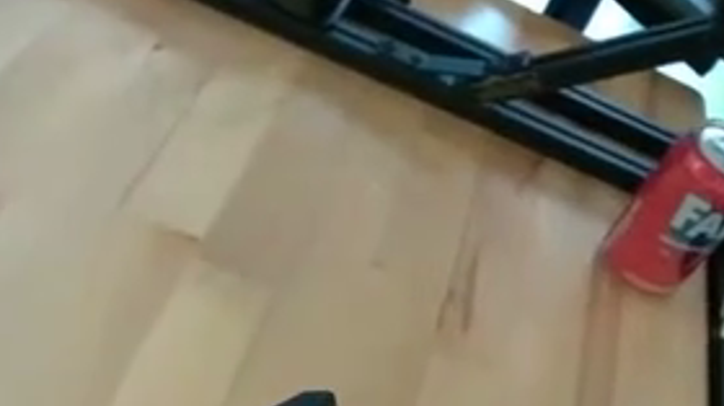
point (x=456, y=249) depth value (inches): 21.4
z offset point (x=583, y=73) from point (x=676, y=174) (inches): 3.1
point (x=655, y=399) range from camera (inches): 19.9
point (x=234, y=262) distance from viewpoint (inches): 19.3
